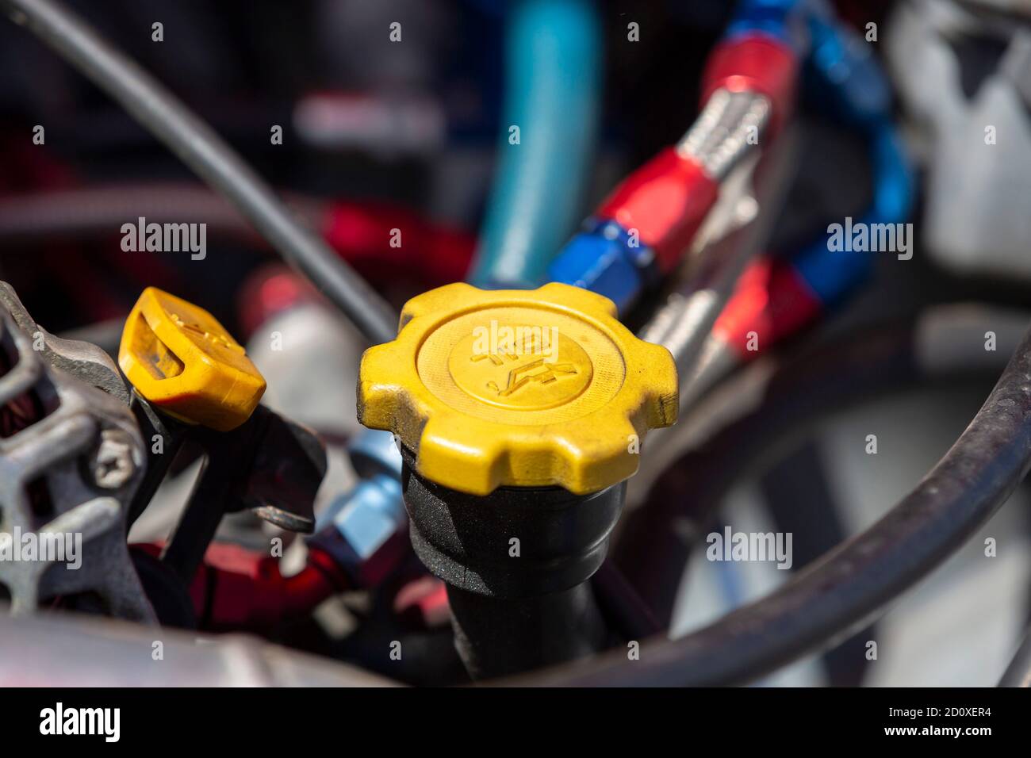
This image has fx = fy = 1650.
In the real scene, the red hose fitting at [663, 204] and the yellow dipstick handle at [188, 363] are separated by 15 cm, point to point.
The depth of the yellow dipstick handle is 34 cm.
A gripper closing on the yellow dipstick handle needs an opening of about 2 cm.
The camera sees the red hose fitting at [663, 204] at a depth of 43 cm.
